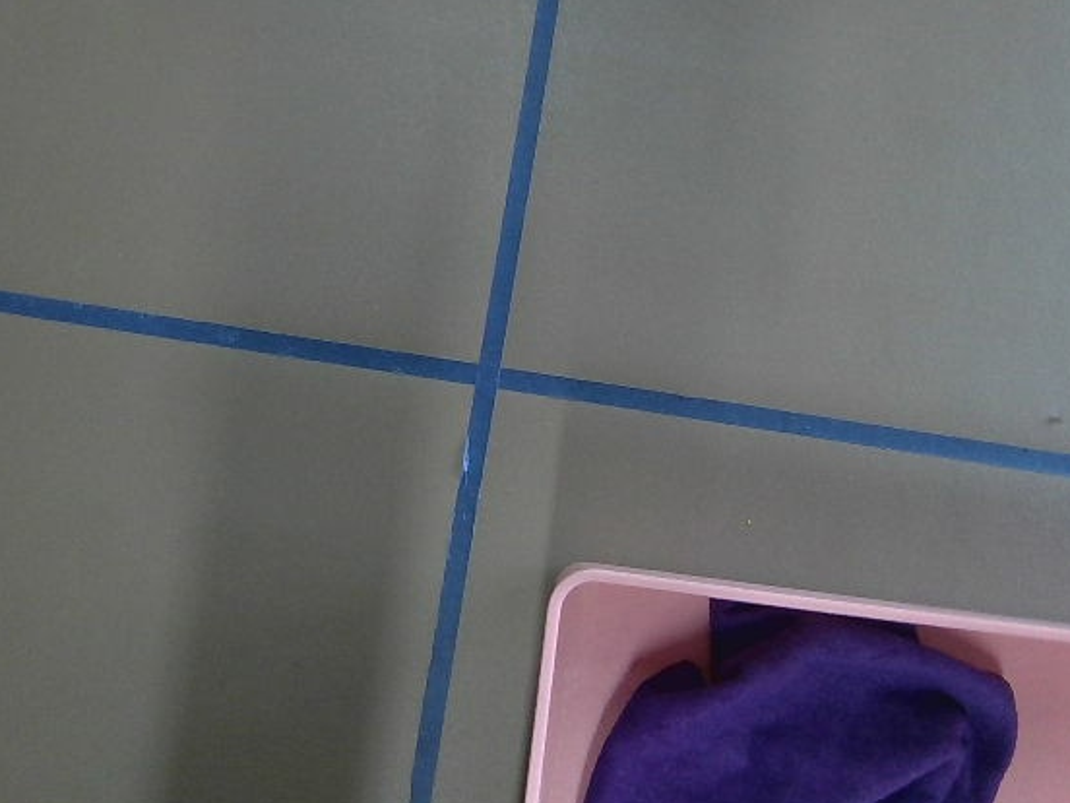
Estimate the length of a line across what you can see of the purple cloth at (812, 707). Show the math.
Physical size ≈ 16.5 cm
Edge pixels: (627, 707), (1012, 707)
Size in pixels = 1012 - 627 = 385 px
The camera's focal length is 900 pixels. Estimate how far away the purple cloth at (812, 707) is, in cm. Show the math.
Depth = focal length * physical size / size in pixels = 900 * 16.5 / 385 = 38.6 cm
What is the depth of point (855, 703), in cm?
38.5
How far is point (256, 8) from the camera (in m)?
0.437
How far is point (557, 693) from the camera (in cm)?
39.9
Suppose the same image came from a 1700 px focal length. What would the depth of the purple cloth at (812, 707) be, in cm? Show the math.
Depth = focal length * physical size / size in pixels = 1700 * 16.5 / 385 = 72.9 cm
